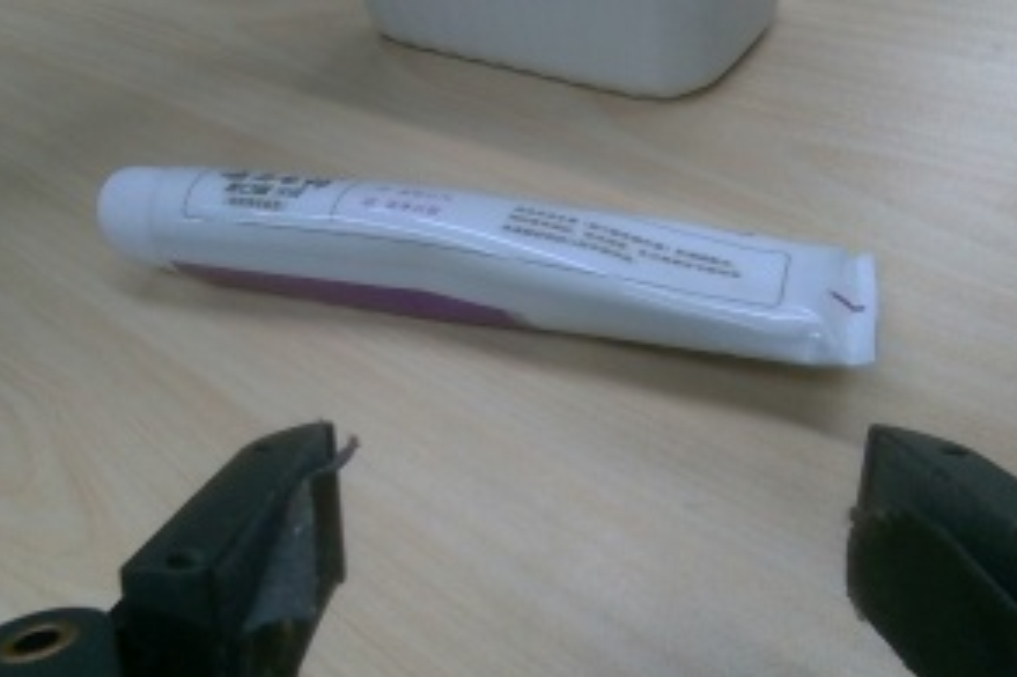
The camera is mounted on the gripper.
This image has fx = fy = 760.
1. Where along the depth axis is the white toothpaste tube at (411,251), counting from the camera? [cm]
approximately 17.5 cm
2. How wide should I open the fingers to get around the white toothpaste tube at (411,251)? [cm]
approximately 2.8 cm
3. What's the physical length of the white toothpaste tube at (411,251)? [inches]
approximately 7.8 in
